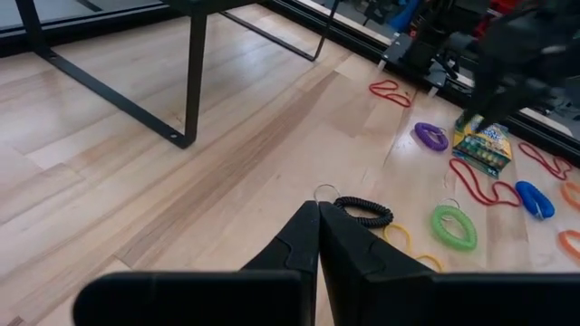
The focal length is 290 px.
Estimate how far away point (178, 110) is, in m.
0.317
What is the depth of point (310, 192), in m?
0.289
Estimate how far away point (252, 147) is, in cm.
31.0
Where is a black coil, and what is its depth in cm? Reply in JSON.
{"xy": [381, 221], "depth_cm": 28.2}
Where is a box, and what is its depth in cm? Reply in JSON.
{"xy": [482, 148], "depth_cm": 41.2}
